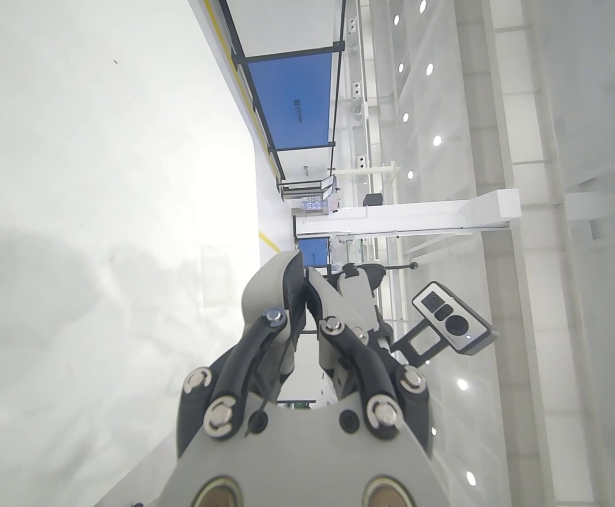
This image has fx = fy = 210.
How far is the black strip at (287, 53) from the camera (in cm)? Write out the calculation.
Physical size ≈ 78.4 cm
Endpoints: (234, 62), (344, 45)
Size in the image = √((344 − 234)² + (62 − 45)²) = 111 px
Depth = focal length × physical size ÷ size in the image = 210 × 78.4 ÷ 111 = 148.3 cm
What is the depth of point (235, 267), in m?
0.44
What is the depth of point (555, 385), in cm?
242.4
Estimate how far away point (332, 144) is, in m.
2.35
